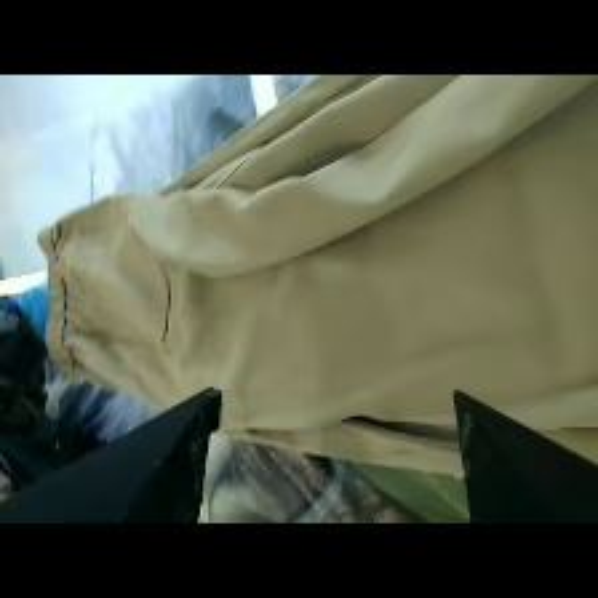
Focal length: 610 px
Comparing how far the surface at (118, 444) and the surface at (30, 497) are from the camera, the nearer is the surface at (30, 497).
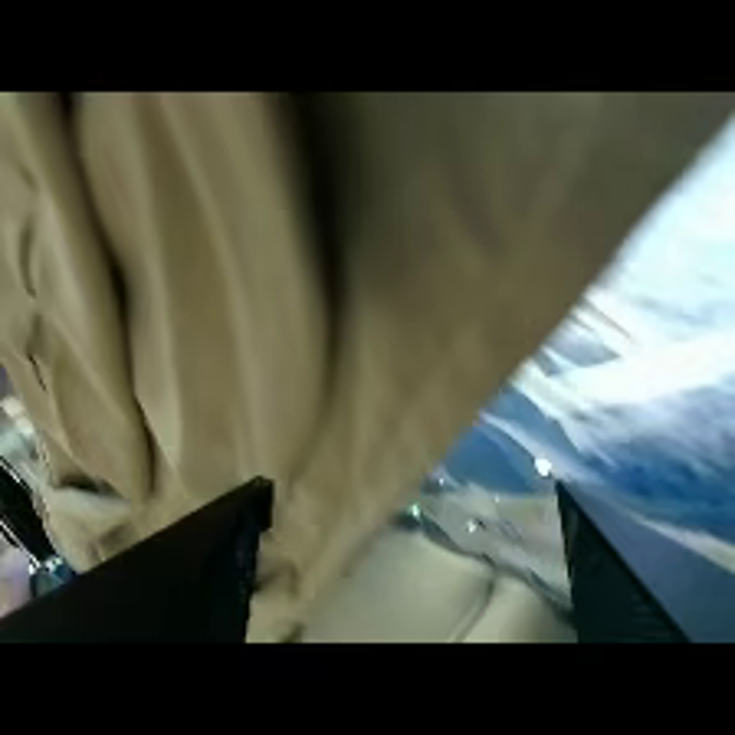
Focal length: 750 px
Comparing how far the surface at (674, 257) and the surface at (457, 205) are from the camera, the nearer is the surface at (674, 257).
